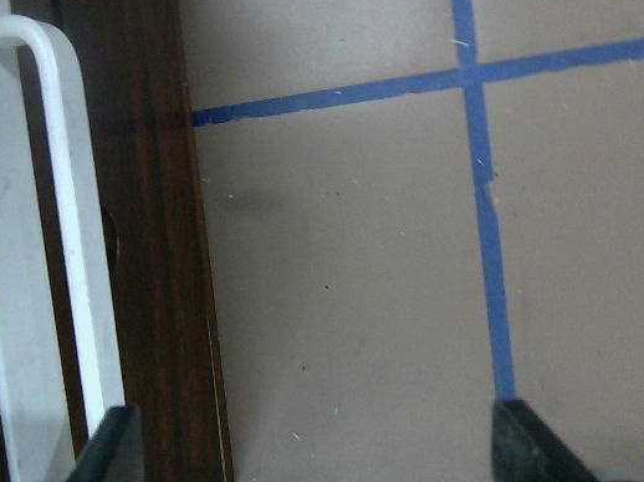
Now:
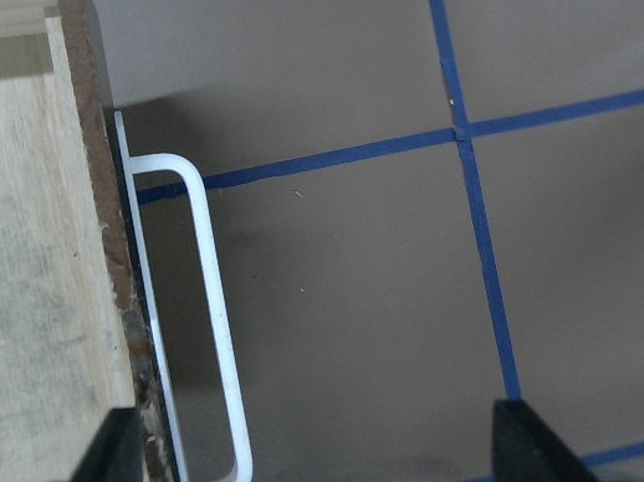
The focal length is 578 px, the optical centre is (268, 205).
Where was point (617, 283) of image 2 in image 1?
out of view
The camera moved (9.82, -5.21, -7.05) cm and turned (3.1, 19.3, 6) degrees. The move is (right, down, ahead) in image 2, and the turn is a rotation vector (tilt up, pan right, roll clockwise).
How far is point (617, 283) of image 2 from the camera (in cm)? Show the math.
In image 1: out of view, so can't triangulate
Depth ~ 39.2 cm
